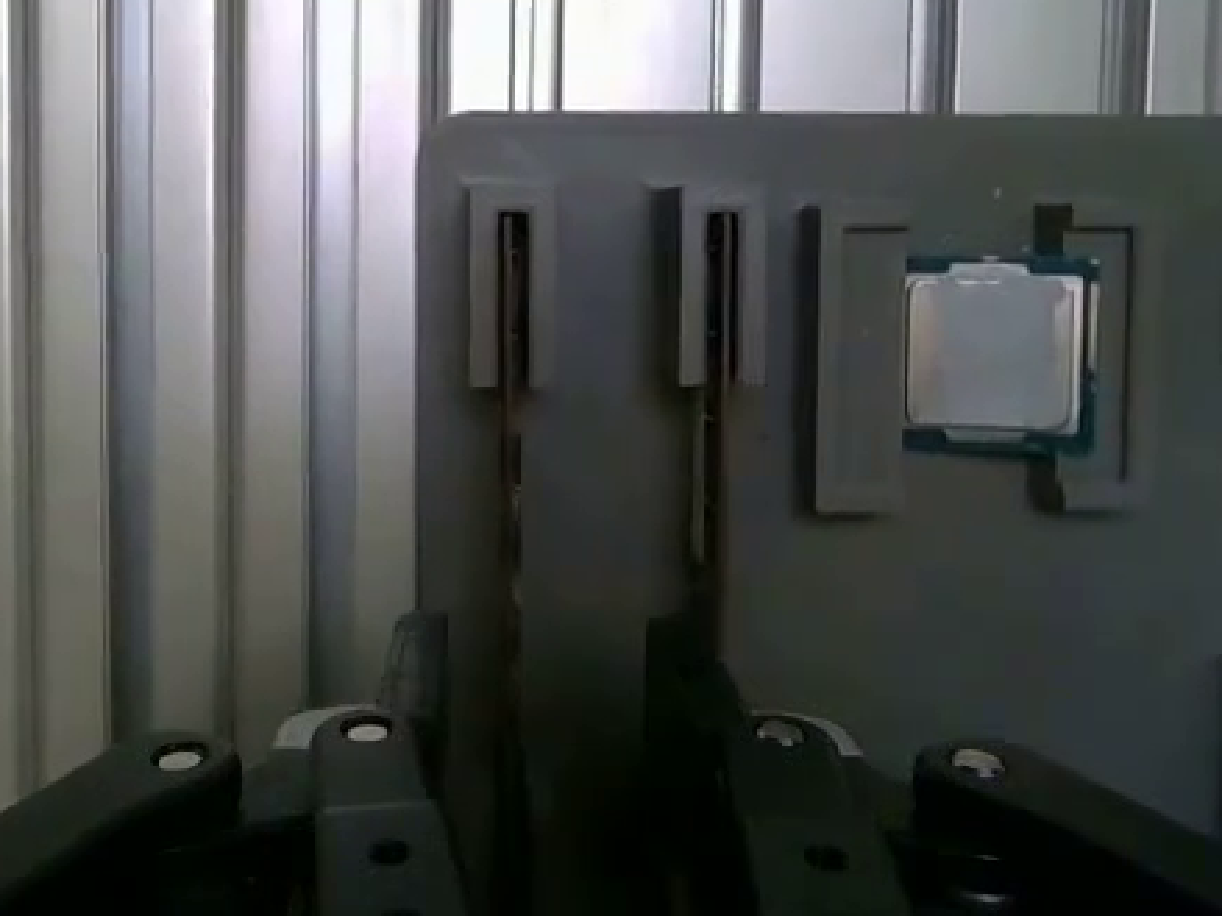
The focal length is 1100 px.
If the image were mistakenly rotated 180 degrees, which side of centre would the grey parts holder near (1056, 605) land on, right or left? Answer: left
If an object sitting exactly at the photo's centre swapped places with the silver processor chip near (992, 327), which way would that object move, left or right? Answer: right
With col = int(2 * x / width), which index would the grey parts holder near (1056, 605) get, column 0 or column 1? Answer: column 1
